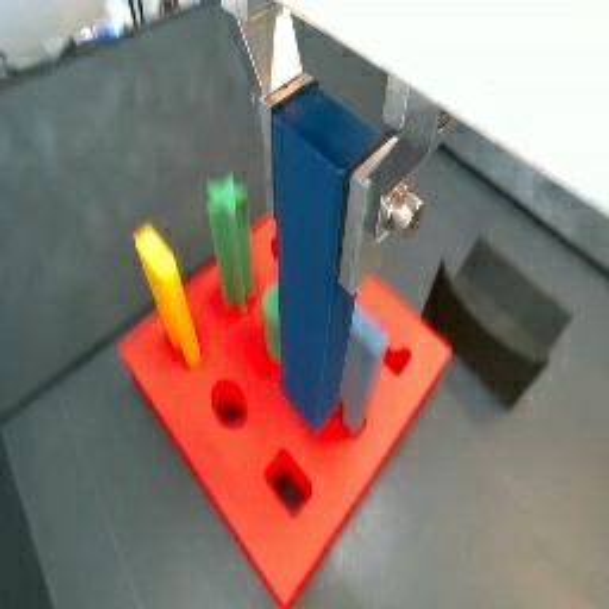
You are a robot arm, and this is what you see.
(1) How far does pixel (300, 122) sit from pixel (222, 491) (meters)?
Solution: 0.241 m
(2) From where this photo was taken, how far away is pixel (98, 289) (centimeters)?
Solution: 40.4 cm
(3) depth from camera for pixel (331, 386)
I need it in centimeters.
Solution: 20.8 cm
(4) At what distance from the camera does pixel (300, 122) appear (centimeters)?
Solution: 12.8 cm
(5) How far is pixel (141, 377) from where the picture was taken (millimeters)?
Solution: 342 mm
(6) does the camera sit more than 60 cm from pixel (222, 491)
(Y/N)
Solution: N
